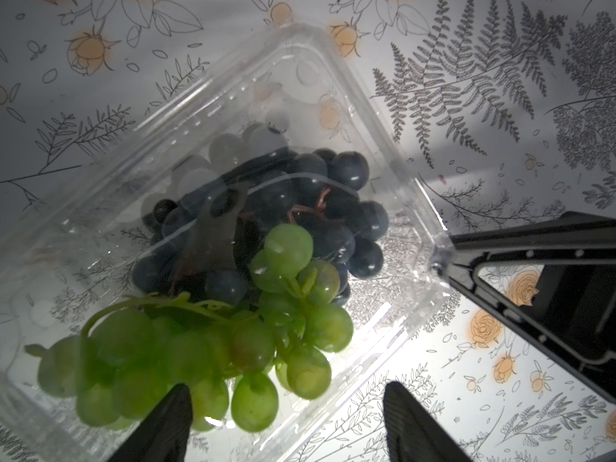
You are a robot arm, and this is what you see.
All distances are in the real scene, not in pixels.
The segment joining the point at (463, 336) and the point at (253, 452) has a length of seven inches.
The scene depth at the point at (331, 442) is eight inches.
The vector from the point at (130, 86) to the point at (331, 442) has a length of nine inches.
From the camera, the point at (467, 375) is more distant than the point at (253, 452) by two inches.
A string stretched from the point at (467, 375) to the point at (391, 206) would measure five inches.
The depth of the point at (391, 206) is eight inches.
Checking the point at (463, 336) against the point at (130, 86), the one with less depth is the point at (130, 86).
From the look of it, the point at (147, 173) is six inches from the camera.
